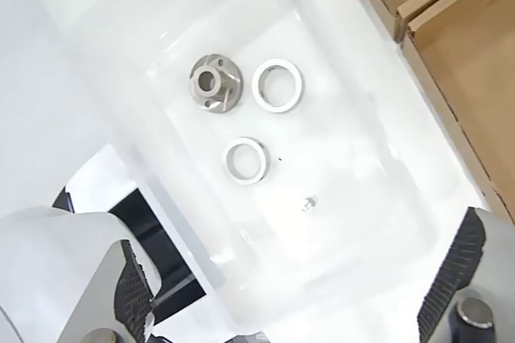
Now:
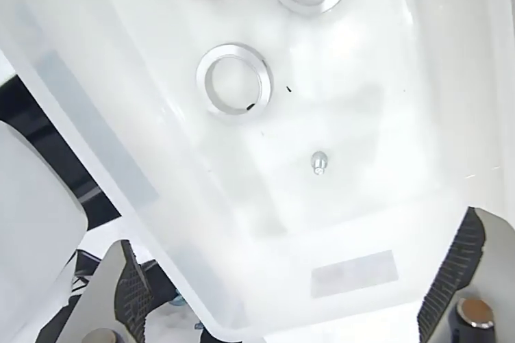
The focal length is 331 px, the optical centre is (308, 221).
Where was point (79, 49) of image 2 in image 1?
[158, 157]
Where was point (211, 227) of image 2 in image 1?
[241, 269]
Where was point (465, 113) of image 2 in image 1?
[404, 152]
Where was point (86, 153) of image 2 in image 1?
[151, 200]
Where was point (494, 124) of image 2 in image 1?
[430, 156]
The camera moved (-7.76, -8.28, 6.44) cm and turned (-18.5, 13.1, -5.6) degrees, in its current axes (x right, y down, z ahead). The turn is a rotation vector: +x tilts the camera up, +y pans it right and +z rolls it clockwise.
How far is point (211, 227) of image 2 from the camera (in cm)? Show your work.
Same point in image 1: (241, 269)
Lens distortion: small
With the camera's turn undone = (241, 269) rotated by (18.5, -13.1, 5.6) degrees = (156, 149)
Parallax in y = 149 - 227 = -78 px
Pixels from centre = 149 - 221 = -72 px
Depth = (focal length * move down - pixels from centre * move ahead) / parallax = (331 * (-8.28) - (-72) * 6.44) / (-78) = (-2740.68 - (-463.68)) / (-78) = -2277 / (-78) = 29.2 cm
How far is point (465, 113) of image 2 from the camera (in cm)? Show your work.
Same point in image 1: (404, 152)
Lens distortion: too large to triangulate
Depth by eye ~ 22.7 cm
